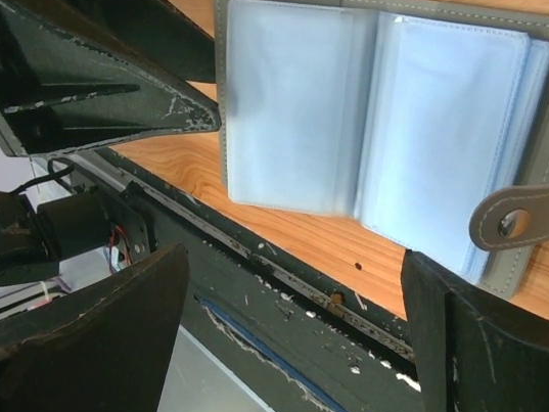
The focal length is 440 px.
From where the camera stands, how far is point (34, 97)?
0.18 meters

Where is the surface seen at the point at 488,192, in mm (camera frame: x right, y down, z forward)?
(78, -5, 154)

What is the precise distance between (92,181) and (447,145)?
0.43m

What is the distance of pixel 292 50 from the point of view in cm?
18.2

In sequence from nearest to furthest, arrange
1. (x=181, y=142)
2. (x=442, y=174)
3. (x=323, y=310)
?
(x=442, y=174) → (x=323, y=310) → (x=181, y=142)

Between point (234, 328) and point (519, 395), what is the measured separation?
31.4cm

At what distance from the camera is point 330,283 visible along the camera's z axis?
0.879 feet

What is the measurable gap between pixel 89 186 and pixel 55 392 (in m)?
0.46

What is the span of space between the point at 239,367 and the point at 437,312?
30.3cm

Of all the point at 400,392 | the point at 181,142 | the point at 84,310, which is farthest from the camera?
the point at 181,142

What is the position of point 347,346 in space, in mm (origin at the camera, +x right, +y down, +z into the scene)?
(44, 84, 262)

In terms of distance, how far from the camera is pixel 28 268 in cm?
41.7

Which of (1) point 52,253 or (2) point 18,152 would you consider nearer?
(2) point 18,152

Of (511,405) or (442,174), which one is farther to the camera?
(442,174)

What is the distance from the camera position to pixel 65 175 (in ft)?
1.80

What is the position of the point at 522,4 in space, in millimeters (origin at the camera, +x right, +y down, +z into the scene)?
(82, -66, 137)

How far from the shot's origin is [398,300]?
0.715 ft

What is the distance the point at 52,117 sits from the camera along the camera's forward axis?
19.0cm

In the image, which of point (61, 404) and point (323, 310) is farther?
point (323, 310)

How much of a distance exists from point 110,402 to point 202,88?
0.20m

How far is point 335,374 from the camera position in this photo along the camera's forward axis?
28.0 centimetres

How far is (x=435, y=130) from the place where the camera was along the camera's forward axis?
16.3cm

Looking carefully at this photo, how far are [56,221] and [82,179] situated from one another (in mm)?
90
